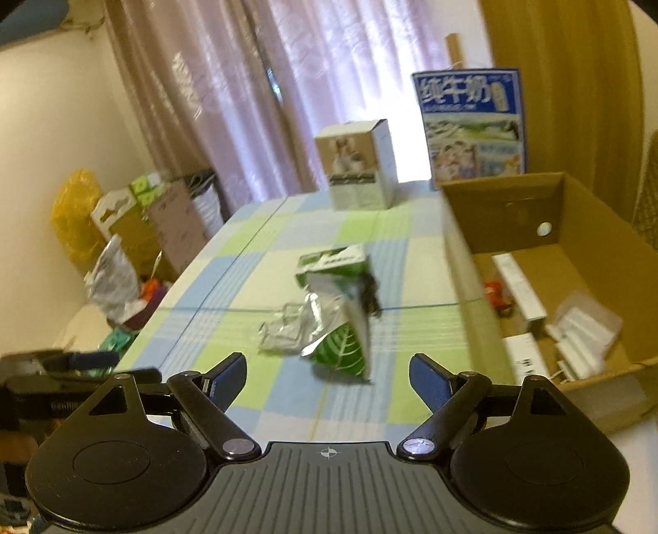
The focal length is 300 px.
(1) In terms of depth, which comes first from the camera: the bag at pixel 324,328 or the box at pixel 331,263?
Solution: The bag
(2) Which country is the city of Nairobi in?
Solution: Kenya
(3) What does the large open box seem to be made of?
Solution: It seems to be made of brown cardboard.
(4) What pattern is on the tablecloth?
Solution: The tablecloth has a plaid pattern in blue, green and white.
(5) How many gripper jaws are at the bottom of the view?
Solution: There are two gripper jaws.
